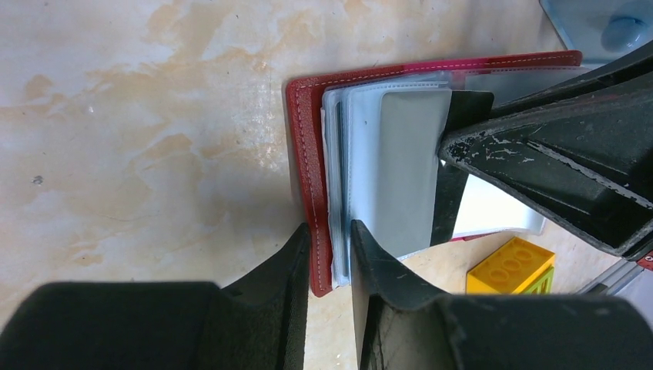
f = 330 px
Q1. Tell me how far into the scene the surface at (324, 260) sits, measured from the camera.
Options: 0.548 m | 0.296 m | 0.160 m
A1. 0.160 m

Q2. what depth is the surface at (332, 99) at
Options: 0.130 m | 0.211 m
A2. 0.130 m

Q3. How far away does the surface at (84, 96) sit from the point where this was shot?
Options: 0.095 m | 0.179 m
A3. 0.095 m

